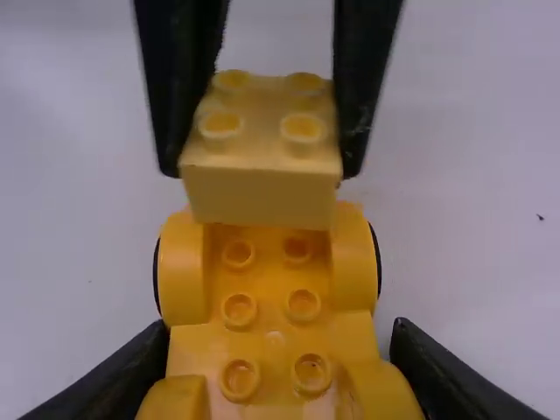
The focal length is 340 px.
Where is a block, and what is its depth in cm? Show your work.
Pixel: (262, 189)
Edge pixels: (187, 143), (340, 153)
Apparent size = sqrt((340 - 187)^2 + (153 - 143)^2) = 153 px
Real size: about 3.2 cm
Depth = focal length * real size / apparent size = 340 * 3.2 / 153 = 7.1 cm
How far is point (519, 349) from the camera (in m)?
0.102
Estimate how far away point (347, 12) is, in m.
0.061
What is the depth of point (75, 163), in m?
0.153
